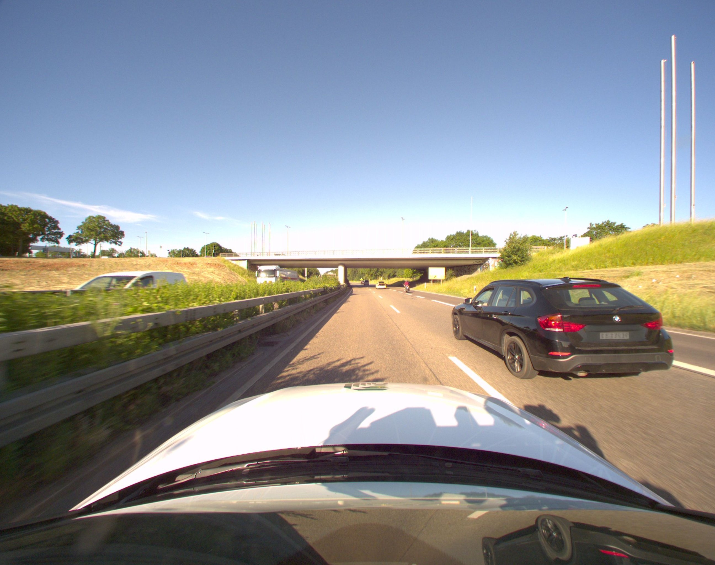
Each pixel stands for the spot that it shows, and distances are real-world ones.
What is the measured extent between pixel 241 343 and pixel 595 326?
5.79 m

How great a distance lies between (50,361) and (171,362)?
106 cm

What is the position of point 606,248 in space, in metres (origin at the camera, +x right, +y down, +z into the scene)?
(23.72, -3.12, 26.03)

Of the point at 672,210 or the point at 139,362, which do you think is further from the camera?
the point at 672,210

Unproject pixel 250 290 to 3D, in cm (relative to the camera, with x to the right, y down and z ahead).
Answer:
(-356, 31, 847)

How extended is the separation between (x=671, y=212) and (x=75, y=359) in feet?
135

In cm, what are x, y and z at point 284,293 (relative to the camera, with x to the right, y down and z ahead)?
(-260, 40, 895)

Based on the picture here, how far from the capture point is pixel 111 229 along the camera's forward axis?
224 ft

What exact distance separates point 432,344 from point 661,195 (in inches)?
1557

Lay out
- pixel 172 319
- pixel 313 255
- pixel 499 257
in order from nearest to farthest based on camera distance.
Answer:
1. pixel 172 319
2. pixel 499 257
3. pixel 313 255

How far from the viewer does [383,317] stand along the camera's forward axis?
37.1 ft

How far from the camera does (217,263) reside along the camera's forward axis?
200ft

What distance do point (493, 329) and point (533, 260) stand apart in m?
39.9

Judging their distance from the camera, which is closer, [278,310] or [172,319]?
[172,319]

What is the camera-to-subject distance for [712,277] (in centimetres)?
1322

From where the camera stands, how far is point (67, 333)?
7.85 ft

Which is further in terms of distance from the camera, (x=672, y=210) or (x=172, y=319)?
(x=672, y=210)

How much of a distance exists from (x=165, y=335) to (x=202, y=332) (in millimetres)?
795

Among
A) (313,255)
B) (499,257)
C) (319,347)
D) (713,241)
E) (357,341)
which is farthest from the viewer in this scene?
(313,255)

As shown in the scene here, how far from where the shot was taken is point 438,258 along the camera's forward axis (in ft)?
160

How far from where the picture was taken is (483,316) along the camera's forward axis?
5.35 metres

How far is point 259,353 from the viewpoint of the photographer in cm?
562

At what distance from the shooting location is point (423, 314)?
12026 mm
